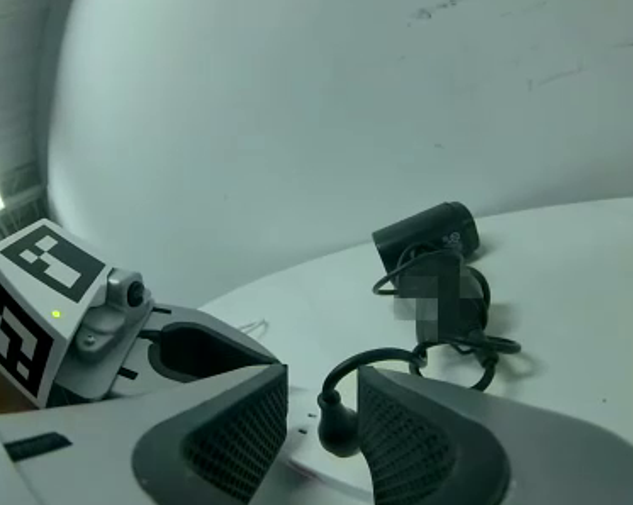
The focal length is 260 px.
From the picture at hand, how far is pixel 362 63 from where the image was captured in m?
0.34

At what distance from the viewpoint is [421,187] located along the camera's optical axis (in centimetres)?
39.6

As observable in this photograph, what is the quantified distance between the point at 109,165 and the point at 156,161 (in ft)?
1.49

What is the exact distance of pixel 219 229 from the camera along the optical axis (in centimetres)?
70.9

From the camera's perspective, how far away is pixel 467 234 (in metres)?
0.26

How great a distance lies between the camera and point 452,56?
0.914 ft

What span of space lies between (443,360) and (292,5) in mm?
546

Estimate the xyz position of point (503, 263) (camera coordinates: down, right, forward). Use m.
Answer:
(0.014, 0.205, 0.245)

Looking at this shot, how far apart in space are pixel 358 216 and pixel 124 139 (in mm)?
887

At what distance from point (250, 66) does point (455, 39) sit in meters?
0.37

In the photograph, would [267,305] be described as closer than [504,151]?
No

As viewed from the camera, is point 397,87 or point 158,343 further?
point 397,87

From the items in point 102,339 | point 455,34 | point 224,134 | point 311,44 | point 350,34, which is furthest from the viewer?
point 224,134

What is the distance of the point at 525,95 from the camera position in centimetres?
25.6

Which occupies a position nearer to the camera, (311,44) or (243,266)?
(311,44)

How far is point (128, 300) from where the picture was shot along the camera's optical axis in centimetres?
15.5

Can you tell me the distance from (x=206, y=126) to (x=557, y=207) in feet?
2.30

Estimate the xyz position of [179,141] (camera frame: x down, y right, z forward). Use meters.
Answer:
(-0.301, -0.377, 0.618)

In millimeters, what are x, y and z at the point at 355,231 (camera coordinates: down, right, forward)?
(-42, 77, 499)

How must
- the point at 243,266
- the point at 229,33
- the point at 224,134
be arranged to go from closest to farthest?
1. the point at 229,33
2. the point at 224,134
3. the point at 243,266

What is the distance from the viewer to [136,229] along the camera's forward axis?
103.2cm

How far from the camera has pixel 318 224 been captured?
1.754ft

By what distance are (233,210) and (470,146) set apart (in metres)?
0.55
